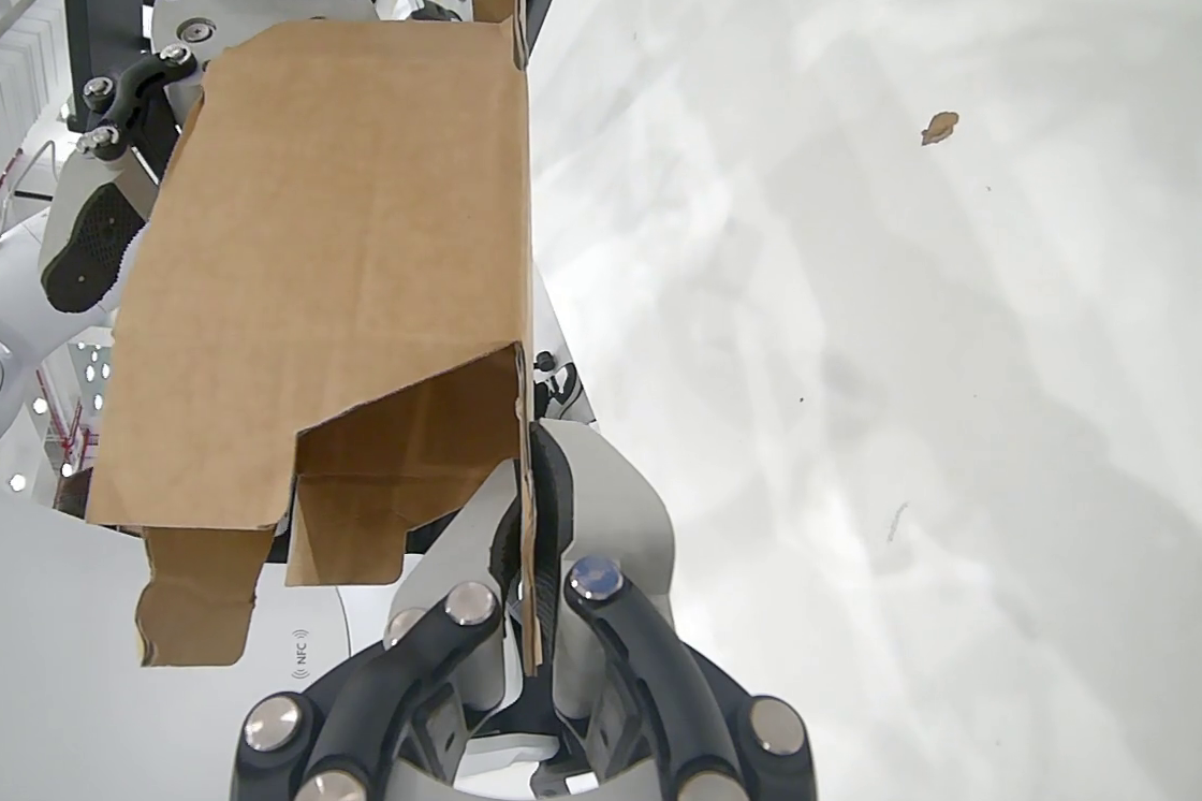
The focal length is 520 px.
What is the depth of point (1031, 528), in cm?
16.5
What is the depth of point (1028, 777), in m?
0.16
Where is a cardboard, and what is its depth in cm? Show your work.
Location: (325, 317)
Edge pixels: (125, 291), (531, 294)
Size in pixels = sqrt((531 - 125)^2 + (294 - 291)^2) = 406 px
Real size ≈ 7.6 cm
Depth = focal length * real size / size in pixels = 520 * 7.6 / 406 = 9.7 cm
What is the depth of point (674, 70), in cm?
32.2
